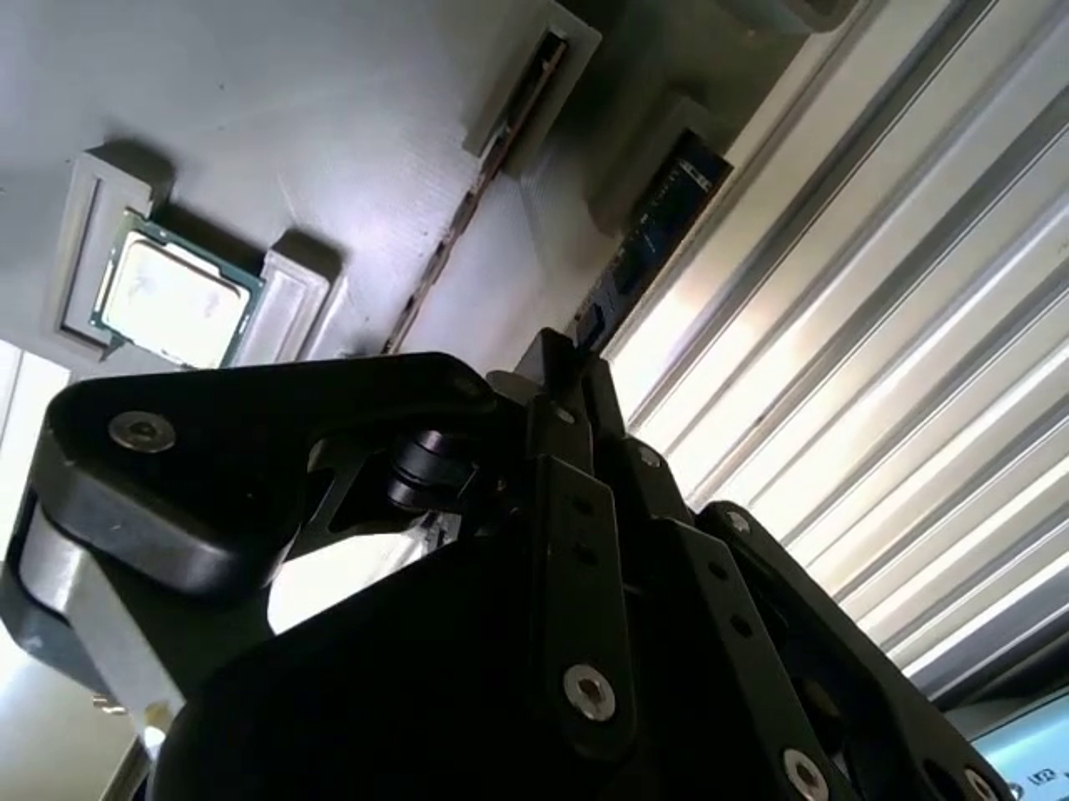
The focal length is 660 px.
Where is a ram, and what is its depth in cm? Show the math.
Position in the image: (655, 219)
Edge pixels: (575, 338), (709, 153)
Span in the image = √((709 − 575)² + (338 − 153)²) = 228 px
Physical span ≈ 4.9 cm
Distance = focal length × physical span / span in the image = 660 × 4.9 / 228 = 14.2 cm
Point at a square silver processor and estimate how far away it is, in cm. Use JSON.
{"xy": [167, 302], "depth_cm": 17.4}
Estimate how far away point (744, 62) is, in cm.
15.8
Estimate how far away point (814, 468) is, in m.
0.23
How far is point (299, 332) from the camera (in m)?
0.18
